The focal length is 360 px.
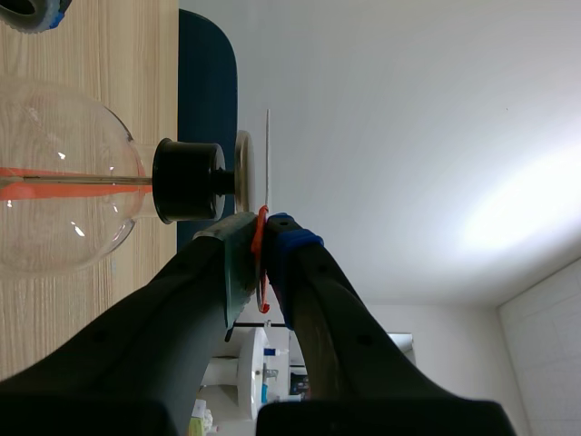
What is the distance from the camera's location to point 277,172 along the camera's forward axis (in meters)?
1.398

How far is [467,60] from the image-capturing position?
991 millimetres

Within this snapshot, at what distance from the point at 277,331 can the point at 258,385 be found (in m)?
0.406

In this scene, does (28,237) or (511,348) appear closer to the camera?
(28,237)

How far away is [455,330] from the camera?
8.072 ft

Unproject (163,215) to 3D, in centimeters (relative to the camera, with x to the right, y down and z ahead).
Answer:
(-5.9, 0.0, 15.7)

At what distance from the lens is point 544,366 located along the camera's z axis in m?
2.070

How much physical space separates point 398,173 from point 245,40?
2.441 feet

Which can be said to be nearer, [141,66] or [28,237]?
[28,237]

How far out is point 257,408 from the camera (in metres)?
2.100

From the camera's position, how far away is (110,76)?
327mm

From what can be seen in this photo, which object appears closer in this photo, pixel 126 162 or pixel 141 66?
pixel 126 162

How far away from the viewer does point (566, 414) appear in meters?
1.904

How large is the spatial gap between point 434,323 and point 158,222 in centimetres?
244.9

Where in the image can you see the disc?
(268, 153)

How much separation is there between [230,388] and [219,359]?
7.59 inches

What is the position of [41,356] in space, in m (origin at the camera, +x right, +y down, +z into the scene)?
(-0.178, 0.098, 0.244)

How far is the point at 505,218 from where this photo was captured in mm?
1593
